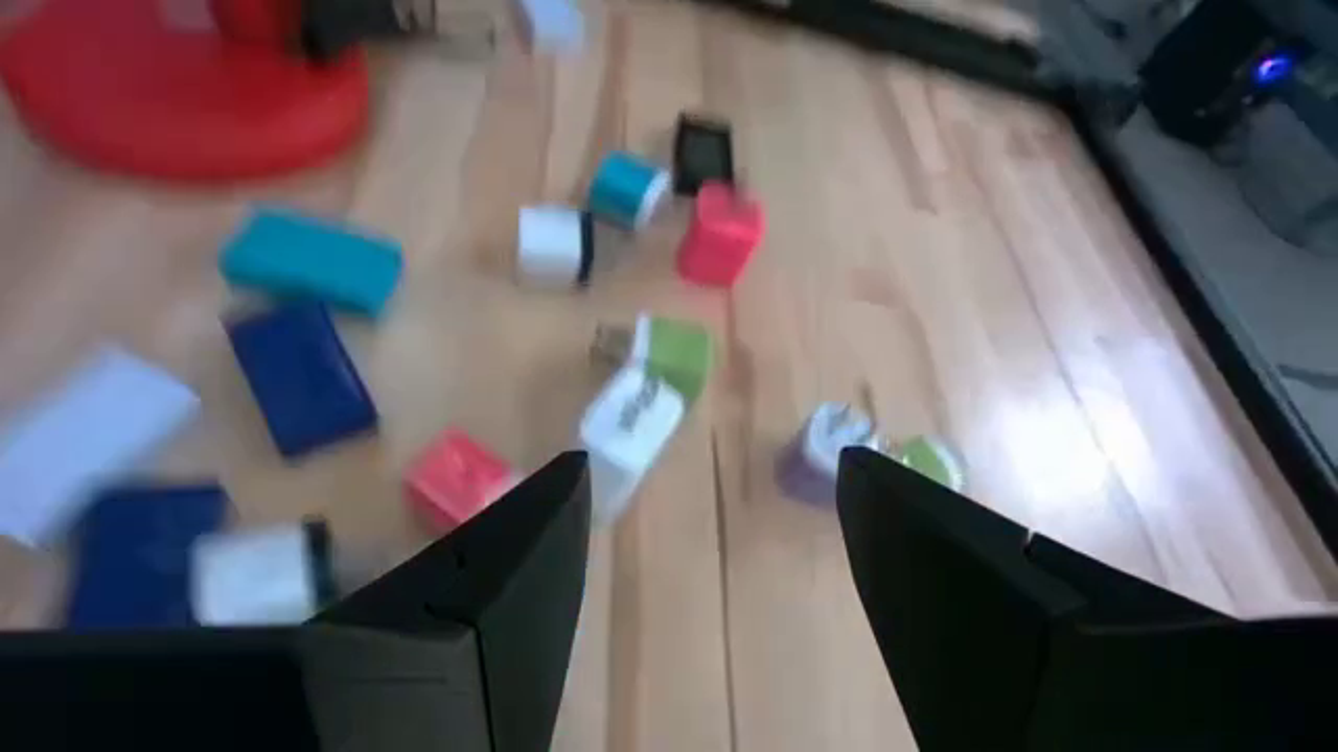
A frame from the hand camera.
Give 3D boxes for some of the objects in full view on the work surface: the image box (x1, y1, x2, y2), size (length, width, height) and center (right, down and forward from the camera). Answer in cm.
1. white and black block: [516, 205, 596, 288], [3.3, 2.9, 3.0], [-5.4, -5.8, 31.9] cm

